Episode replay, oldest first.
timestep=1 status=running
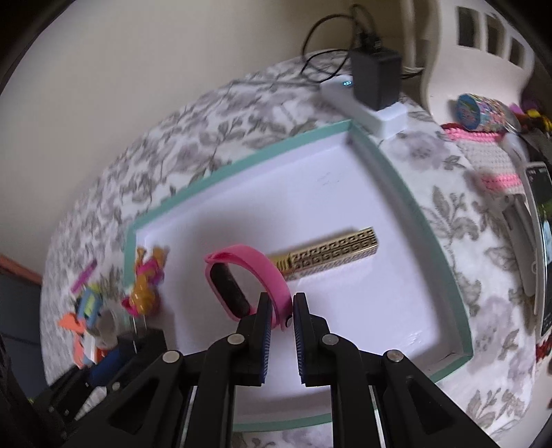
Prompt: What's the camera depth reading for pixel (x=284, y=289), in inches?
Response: 4.6

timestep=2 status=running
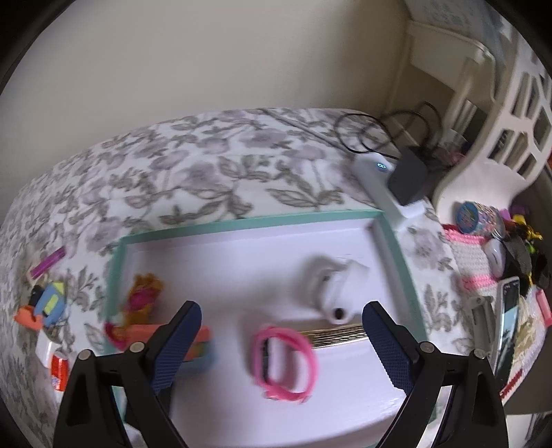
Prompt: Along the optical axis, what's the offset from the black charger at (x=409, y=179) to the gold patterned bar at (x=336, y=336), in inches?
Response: -1.5

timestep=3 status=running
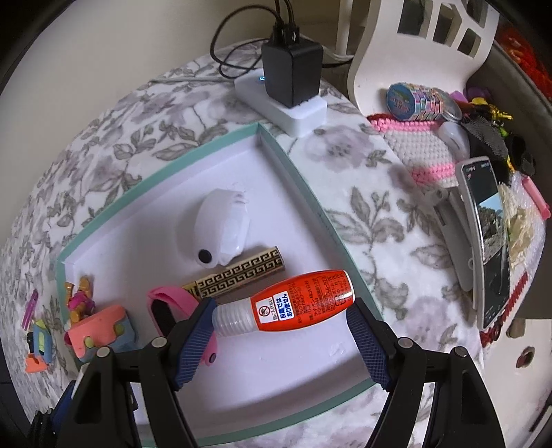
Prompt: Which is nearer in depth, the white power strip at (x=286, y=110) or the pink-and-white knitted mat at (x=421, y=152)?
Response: white power strip

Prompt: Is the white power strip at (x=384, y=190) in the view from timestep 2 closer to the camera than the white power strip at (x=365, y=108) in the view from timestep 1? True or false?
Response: false

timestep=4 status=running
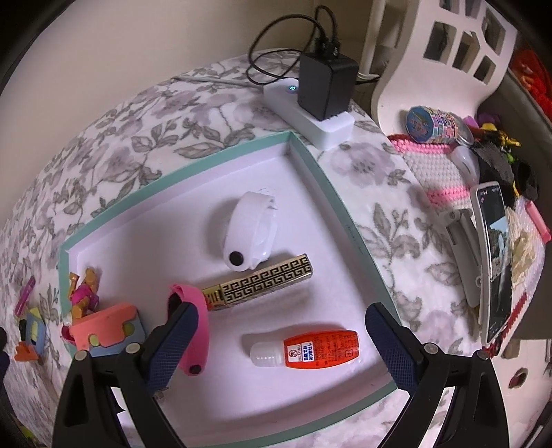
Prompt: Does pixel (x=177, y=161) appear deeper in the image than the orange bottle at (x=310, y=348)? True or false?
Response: true

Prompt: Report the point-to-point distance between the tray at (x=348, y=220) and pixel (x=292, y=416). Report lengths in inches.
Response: 6.4

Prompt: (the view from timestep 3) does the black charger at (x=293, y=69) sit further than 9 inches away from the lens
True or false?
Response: false

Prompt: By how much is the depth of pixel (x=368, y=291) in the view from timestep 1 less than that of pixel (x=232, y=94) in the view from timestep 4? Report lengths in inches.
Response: 3.7

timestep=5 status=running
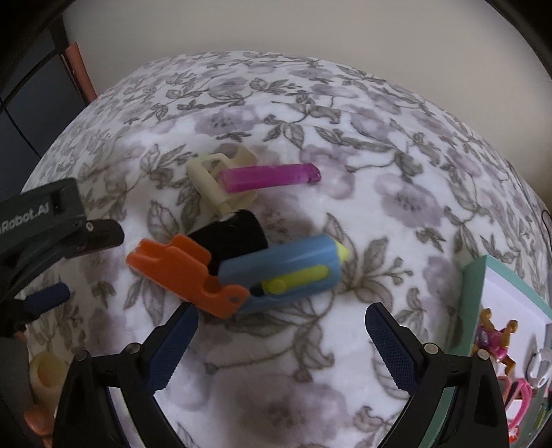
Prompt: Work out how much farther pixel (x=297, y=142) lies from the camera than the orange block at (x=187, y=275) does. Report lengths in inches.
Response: 3.5

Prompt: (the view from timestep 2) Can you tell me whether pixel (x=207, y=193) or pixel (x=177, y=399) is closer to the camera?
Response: pixel (x=177, y=399)

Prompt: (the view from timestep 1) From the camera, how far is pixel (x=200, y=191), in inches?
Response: 8.5

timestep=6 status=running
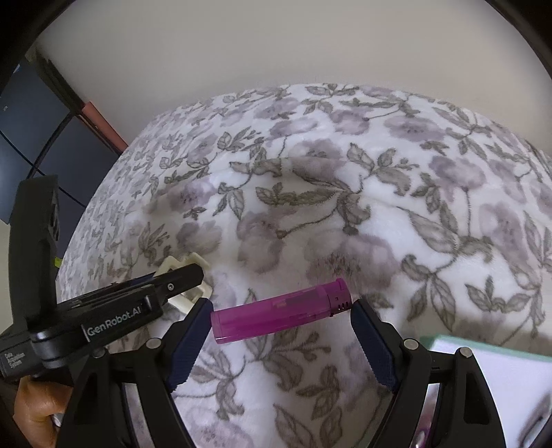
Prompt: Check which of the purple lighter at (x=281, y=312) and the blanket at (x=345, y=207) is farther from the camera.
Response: blanket

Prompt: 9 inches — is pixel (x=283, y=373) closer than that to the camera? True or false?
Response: true

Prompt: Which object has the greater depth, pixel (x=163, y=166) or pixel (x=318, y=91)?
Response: pixel (x=163, y=166)

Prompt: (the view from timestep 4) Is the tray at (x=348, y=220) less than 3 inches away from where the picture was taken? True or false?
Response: false

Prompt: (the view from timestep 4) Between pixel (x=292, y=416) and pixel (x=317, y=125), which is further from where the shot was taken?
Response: pixel (x=317, y=125)

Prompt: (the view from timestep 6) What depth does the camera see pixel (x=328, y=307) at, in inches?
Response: 4.4

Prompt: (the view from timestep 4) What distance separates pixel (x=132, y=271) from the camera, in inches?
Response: 6.5

